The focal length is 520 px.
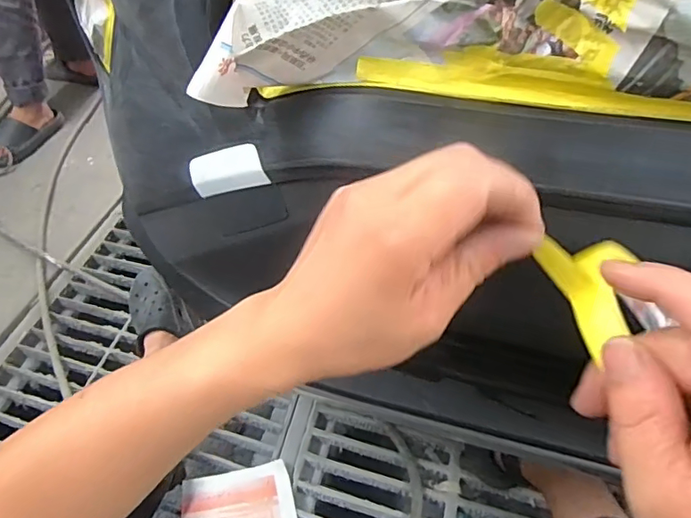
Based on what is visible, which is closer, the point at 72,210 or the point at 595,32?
the point at 595,32

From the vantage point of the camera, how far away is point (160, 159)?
0.50m

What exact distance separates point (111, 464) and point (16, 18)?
55.83 inches

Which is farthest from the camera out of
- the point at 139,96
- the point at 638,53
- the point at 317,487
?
the point at 317,487

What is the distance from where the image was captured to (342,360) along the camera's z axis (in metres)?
0.24

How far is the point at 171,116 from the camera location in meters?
0.45

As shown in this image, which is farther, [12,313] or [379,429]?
[12,313]

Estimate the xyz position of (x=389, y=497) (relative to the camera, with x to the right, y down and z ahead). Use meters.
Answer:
(0.059, 0.346, 0.766)

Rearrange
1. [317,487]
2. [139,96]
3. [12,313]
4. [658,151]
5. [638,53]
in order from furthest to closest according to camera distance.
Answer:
[12,313] > [317,487] > [139,96] > [658,151] > [638,53]

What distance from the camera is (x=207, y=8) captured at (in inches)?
12.43

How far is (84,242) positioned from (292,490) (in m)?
0.70

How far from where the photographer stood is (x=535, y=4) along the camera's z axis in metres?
0.27

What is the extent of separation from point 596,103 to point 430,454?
609mm

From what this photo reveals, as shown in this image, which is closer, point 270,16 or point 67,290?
point 270,16

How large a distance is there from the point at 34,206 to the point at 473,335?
1.09 m

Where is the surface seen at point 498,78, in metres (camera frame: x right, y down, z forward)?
(0.082, -0.099, 0.297)

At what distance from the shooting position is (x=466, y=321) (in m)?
0.51

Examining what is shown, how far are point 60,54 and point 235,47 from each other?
154.8 centimetres

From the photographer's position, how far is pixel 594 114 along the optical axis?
0.30 m

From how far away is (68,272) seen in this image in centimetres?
100.9

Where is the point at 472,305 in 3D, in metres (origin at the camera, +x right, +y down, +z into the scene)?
(0.116, 0.043, 0.505)

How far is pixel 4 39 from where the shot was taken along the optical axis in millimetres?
1260

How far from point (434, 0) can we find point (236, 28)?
0.358 feet
